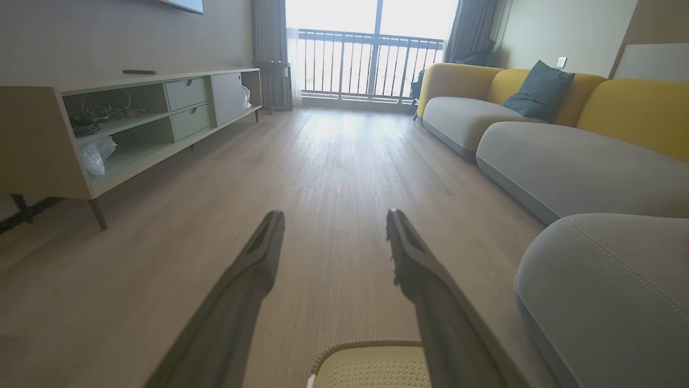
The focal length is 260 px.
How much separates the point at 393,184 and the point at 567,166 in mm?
761

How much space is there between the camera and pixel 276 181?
144.0cm

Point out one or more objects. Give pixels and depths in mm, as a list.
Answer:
- low TV console [135,118]: 1113 mm

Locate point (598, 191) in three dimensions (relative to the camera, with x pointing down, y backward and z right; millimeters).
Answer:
(18, -877, 882)

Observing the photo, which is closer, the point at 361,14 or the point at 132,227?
the point at 132,227

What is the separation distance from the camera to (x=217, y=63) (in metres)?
2.34

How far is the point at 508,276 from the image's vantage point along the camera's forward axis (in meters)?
0.88

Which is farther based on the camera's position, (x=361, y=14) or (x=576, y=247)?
(x=361, y=14)

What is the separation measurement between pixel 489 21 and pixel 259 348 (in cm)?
395.0

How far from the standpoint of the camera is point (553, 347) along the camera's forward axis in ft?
1.72

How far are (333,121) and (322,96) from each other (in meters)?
0.95

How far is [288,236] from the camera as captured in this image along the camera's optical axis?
100.5cm

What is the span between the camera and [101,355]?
0.57 metres

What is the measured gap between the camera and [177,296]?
2.415ft

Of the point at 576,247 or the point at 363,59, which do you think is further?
the point at 363,59

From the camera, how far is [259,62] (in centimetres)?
290.6

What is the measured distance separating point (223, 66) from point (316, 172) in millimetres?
1657

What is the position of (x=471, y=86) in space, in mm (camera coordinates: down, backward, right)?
(-985, -2596, 1272)
